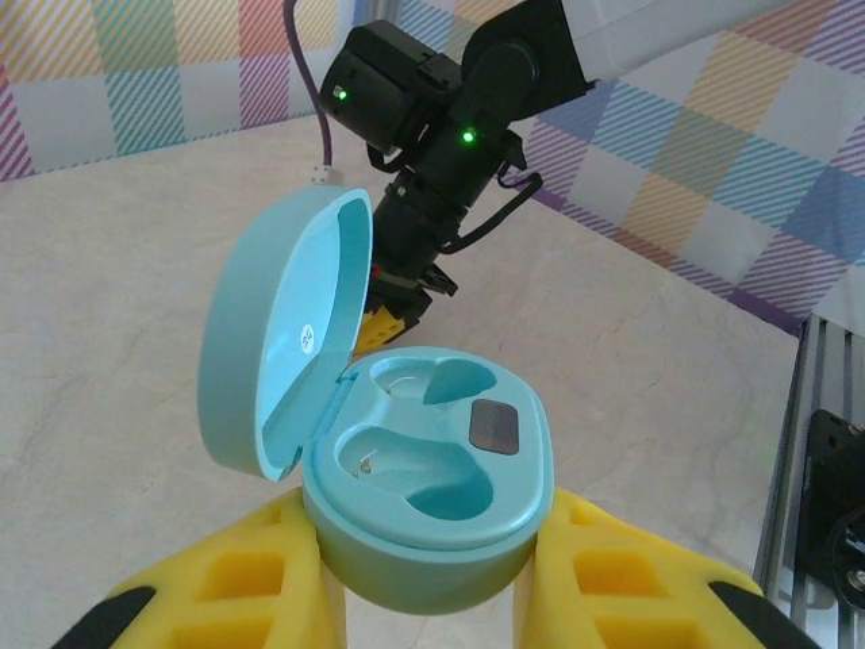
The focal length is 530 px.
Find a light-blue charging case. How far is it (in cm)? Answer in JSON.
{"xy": [427, 519], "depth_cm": 7.3}
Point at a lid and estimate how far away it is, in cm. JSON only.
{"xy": [314, 294], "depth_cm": 11.3}
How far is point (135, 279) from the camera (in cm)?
44.4
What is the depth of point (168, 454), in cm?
33.3
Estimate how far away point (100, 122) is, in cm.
56.8
